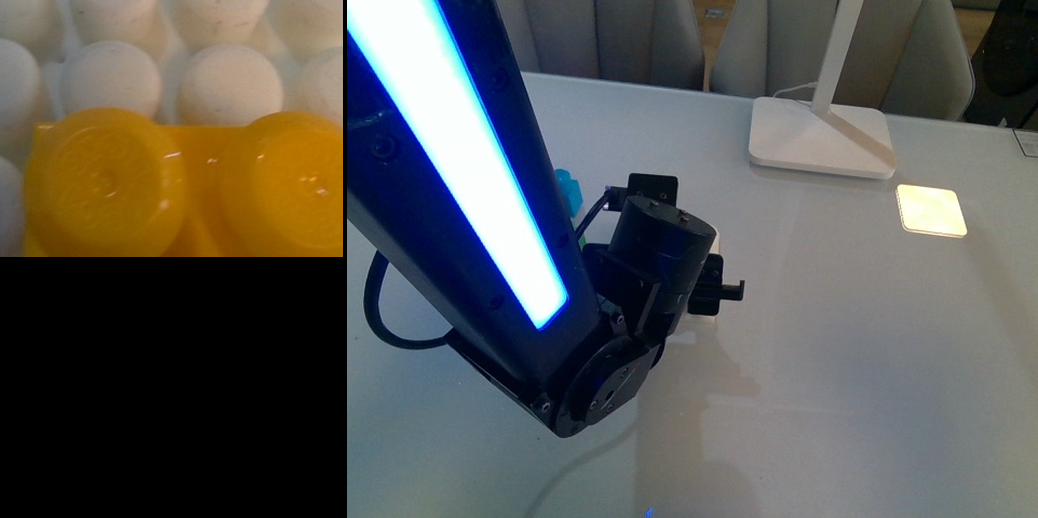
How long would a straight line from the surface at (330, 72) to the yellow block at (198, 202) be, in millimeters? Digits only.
57
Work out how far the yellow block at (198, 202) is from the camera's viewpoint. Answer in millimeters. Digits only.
88
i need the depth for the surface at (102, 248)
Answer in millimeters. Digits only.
73
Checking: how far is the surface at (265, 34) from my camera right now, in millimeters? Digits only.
146
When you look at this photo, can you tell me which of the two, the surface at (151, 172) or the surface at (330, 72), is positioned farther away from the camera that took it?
surface at (330, 72)
